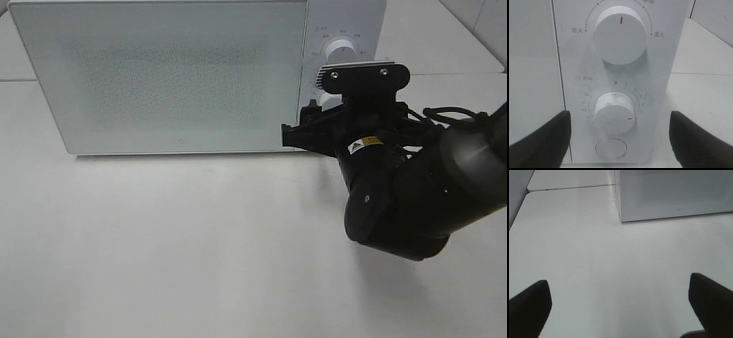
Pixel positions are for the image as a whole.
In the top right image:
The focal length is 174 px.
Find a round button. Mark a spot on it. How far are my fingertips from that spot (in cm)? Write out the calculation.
Where the fingertips would meet: pixel (621, 122), depth ≈ 12.0 cm
Round button: pixel (611, 148), depth ≈ 20.0 cm
Ahead = object depth - fingertip depth = 20.0 - 12.0 = 8.0 cm
Right of the fingertips ≈ -1.1 cm
Down from the fingertips ≈ 4.9 cm
Distance = √(ahead² + right² + down²) = √(8.0² + (-1.1)² + 4.9²) = 9.4 cm
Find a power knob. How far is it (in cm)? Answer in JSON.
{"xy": [620, 35], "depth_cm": 11.4}
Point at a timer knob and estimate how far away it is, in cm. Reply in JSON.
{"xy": [614, 113], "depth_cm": 15.0}
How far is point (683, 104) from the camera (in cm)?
35.3
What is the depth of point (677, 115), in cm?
11.0
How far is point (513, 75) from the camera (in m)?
0.15
